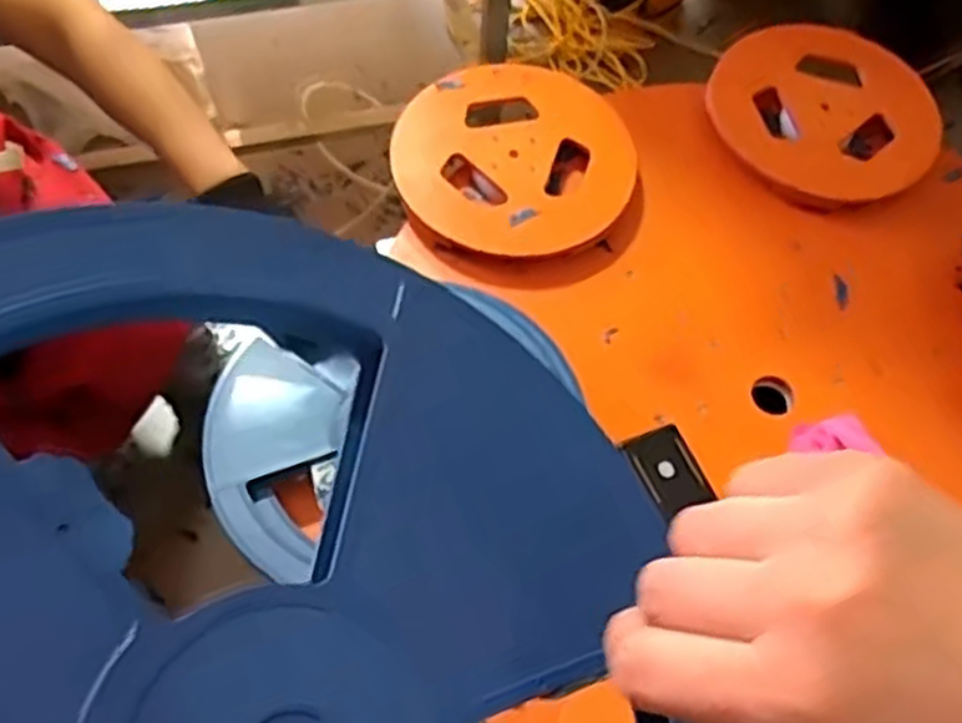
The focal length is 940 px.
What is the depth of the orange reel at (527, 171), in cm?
108.1
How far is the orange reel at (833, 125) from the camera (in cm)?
115.2
